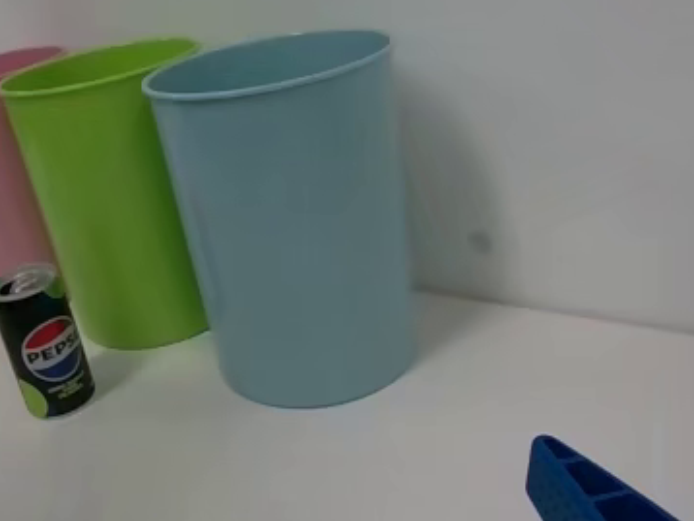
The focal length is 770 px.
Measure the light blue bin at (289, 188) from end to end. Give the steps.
Physical size ≈ 26.5 cm
Edges: (263, 40), (304, 405)
Size in the image = √((304 - 263)² + (405 - 40)²) = 367 px
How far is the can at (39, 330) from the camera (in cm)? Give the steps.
Physical size ≈ 10.8 cm
Edges: (17, 270), (69, 410)
Size in the image = √((69 - 17)² + (410 - 270)²) = 149 px
Distance from the camera = focal length · physical size / size in the image = 770 · 10.8 / 149 = 55.8 cm
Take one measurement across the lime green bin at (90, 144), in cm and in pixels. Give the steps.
Physical size ≈ 26.2 cm
Edges: (97, 48), (105, 345)
Size in the image = √((105 - 97)² + (345 - 48)²) = 297 px
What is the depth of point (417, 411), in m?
0.491
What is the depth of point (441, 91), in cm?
55.2
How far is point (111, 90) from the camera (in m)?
0.535
